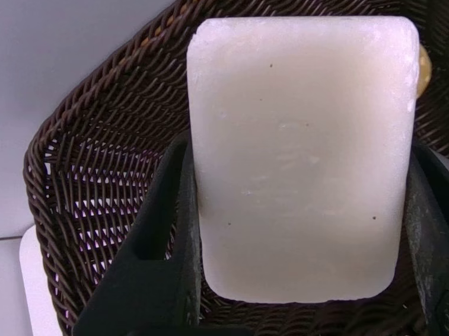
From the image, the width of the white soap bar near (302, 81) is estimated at 6.2 cm.
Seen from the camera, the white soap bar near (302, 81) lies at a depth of 10.3 cm.
